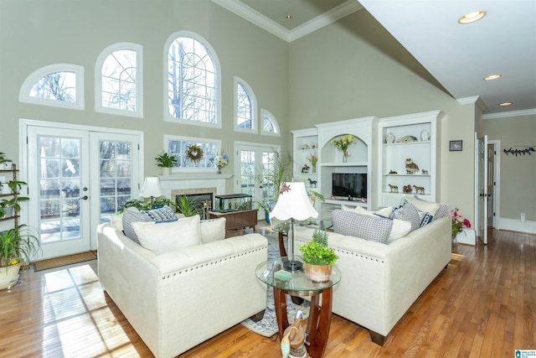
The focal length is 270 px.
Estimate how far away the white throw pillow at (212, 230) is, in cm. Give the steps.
Edges: (212, 218), (212, 242)
Actual span ≈ 20.2 cm
Span in pixels = 242 - 218 = 24 px
Distance = focal length × actual span / span in pixels = 270 × 20.2 / 24 = 227.2 cm
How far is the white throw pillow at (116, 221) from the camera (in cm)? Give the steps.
Edges: (119, 213), (119, 231)
Actual span ≈ 17.3 cm
Span in pixels = 231 - 213 = 18 px
Distance = focal length × actual span / span in pixels = 270 × 17.3 / 18 = 259.5 cm
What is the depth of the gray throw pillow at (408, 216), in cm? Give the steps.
Edges: (394, 210), (419, 227)
Actual span ≈ 30.5 cm
Span in pixels = √((419 - 394)² + (227 - 210)²) = 30 px
Distance = focal length × actual span / span in pixels = 270 × 30.5 / 30 = 274.5 cm
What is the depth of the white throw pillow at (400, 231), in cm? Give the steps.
Edges: (394, 218), (394, 241)
Actual span ≈ 19.3 cm
Span in pixels = 241 - 218 = 23 px
Distance = focal length × actual span / span in pixels = 270 × 19.3 / 23 = 226.6 cm
